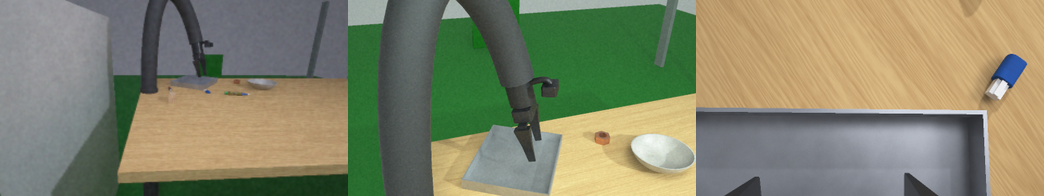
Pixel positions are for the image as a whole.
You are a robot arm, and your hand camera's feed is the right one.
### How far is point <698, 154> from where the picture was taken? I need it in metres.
0.190 m

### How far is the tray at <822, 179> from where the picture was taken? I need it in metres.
0.198 m

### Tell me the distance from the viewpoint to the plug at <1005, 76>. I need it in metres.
0.220 m

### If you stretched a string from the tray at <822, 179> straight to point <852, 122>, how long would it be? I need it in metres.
0.053 m

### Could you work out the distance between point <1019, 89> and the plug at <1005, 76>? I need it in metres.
0.026 m

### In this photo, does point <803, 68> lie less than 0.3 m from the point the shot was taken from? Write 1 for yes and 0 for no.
1

